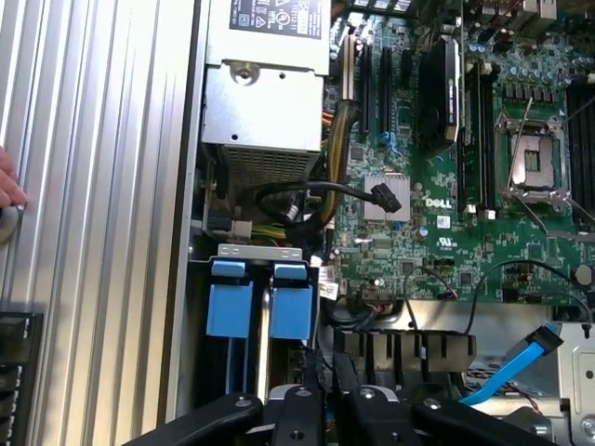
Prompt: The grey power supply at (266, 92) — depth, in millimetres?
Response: 196 millimetres

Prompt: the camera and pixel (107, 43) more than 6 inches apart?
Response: Yes

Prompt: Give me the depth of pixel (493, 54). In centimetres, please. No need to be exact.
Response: 38 centimetres

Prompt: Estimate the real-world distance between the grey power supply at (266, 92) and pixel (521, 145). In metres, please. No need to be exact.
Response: 0.30 metres

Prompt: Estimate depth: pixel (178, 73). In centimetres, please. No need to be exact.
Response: 37 centimetres

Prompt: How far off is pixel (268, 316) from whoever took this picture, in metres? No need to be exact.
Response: 0.20 metres

